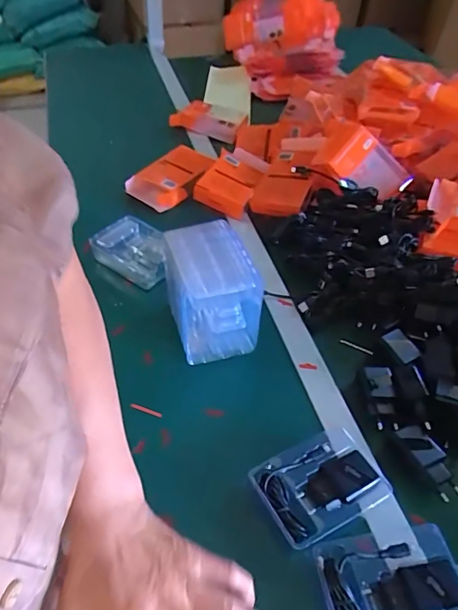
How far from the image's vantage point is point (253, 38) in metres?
1.374

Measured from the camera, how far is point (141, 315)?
25.39 inches

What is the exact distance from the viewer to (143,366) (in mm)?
584

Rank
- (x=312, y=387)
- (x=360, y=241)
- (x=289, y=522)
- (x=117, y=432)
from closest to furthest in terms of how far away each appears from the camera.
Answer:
(x=117, y=432)
(x=289, y=522)
(x=312, y=387)
(x=360, y=241)

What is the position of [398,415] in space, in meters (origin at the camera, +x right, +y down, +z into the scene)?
(0.192, 0.127, 0.530)

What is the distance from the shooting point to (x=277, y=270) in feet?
2.364

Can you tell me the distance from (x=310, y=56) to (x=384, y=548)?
4.069 ft

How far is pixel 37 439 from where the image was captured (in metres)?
0.198

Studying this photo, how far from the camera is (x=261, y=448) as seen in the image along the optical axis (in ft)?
1.613

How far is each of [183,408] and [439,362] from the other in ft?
1.027

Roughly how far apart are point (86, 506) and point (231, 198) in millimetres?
571

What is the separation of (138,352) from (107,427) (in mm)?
260

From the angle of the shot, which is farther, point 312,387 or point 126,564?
point 312,387

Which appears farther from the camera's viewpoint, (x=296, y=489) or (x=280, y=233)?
(x=280, y=233)

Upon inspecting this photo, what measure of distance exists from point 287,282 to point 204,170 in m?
0.288

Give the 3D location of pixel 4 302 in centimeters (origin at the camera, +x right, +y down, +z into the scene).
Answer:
(-9.0, -0.1, 17.7)

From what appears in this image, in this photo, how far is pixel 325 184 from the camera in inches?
31.24

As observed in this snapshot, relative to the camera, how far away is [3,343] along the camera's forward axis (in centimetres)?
17.8

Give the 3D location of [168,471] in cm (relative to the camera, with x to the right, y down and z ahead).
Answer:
(-6.7, 18.4, 49.0)

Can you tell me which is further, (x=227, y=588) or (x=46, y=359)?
(x=227, y=588)

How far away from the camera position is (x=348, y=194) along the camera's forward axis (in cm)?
79.4

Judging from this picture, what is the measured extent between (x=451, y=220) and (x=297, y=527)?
0.511m

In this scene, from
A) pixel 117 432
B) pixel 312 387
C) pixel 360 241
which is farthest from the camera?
pixel 360 241
